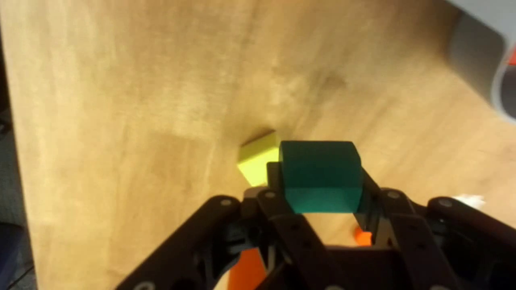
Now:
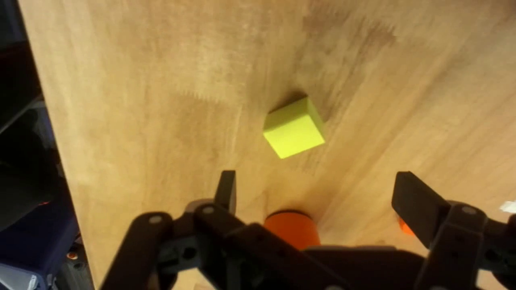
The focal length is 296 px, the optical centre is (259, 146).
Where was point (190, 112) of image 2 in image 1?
[168, 148]
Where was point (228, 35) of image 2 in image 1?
[207, 81]
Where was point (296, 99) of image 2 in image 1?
[266, 134]
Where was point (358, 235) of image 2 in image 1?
hidden
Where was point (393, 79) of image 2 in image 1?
[345, 115]
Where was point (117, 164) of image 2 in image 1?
[87, 202]
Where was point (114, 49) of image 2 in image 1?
[96, 93]
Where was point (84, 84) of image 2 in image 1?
[61, 125]
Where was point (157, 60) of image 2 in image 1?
[139, 102]
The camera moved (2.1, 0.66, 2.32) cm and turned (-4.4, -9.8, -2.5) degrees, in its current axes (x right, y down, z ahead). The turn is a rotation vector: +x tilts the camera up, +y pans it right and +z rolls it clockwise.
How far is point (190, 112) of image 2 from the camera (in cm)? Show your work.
In image 1: (168, 148)
Lens distortion: small
With the camera's turn undone = (168, 148) rotated by (4.4, 9.8, 2.5) degrees = (221, 123)
Parallax in x = 221 - 190 = 31 px
Pixels from centre = 221 - 259 = -38 px
Depth = (focal length * move right - pixels from centre * move ahead) / parallax = (296 * 2.1 - (-38) * 2.32) / 31 = (621.6 - (-88.16)) / 31 = 709.76 / 31 = 22.9 cm
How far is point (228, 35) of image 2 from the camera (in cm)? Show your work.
In image 1: (207, 81)
Lens distortion: small
With the camera's turn undone = (207, 81) rotated by (4.4, 9.8, 2.5) degrees = (261, 57)
Parallax in x = 261 - 228 = 33 px
Pixels from centre = 261 - 259 = 2 px
Depth = (focal length * move right - pixels from centre * move ahead) / parallax = (296 * 2.1 - 2 * 2.32) / 33 = (621.6 - 4.64) / 33 = 616.96 / 33 = 18.7 cm
